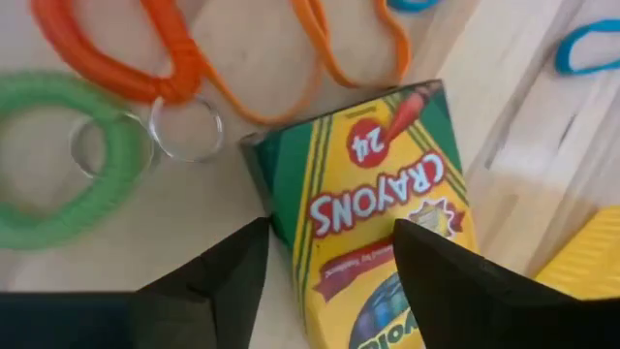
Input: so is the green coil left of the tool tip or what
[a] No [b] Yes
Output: b
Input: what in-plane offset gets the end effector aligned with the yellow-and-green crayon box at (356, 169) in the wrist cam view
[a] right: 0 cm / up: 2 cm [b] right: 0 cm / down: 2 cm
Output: a
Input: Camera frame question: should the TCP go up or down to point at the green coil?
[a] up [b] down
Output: a
